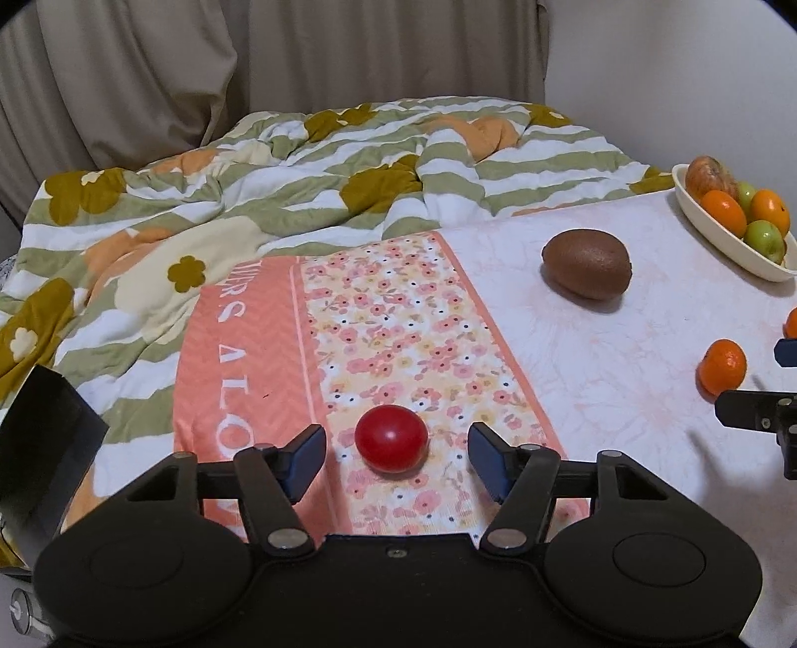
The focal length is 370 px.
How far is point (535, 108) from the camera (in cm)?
94.2
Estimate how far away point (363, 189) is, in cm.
63.9
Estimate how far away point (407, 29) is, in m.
0.932
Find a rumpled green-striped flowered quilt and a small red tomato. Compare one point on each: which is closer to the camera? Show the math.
Rumpled green-striped flowered quilt: pixel (248, 174), depth ≈ 69.5 cm
Small red tomato: pixel (391, 437), depth ≈ 15.7 cm
Comparison: 15.7 < 69.5
Closer: small red tomato
